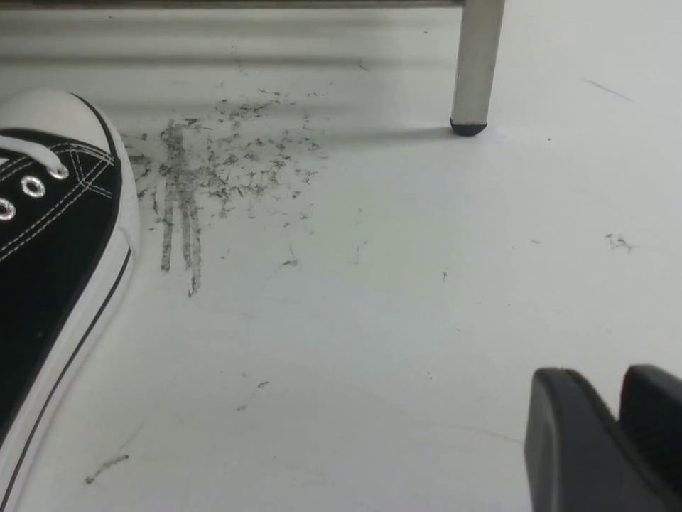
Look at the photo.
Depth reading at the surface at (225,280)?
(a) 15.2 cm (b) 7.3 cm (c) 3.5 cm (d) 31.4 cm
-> d
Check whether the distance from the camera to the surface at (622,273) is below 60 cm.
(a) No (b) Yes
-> b
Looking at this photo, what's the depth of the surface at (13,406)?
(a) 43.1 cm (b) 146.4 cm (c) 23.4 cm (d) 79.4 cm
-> c
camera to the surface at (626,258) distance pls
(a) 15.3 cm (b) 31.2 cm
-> b
